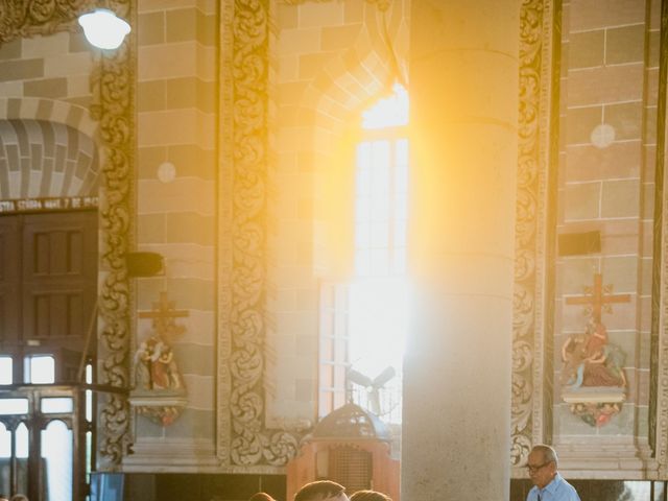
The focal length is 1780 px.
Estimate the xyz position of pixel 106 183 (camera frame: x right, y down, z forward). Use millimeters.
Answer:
(-2282, -677, 17873)

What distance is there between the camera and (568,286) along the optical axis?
15.1 m

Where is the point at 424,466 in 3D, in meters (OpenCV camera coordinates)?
(0.34, 0.82, 6.73)

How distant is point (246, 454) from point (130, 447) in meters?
1.21

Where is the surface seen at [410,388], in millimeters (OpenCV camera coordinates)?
(296, 534, 6865)

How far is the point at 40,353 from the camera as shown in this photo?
61.9ft

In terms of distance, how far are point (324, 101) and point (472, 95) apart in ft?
35.7

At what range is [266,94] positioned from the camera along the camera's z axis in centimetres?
1738

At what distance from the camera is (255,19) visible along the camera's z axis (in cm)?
1753

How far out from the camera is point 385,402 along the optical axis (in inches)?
672

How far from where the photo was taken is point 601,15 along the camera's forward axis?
50.3 ft

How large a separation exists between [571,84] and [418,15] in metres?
8.64

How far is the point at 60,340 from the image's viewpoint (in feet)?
61.8

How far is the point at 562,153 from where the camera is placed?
15508 millimetres

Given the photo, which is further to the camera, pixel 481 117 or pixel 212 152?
pixel 212 152

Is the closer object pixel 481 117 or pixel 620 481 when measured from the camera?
pixel 481 117

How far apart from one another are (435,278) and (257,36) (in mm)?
10966

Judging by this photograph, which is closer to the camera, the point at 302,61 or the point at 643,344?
the point at 643,344

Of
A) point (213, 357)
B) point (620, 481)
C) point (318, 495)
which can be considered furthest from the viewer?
point (213, 357)

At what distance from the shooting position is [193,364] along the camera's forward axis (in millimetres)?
16952

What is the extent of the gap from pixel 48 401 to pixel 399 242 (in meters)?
3.99

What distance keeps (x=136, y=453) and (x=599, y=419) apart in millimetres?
4766

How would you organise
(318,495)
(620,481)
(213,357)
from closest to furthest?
(318,495) < (620,481) < (213,357)
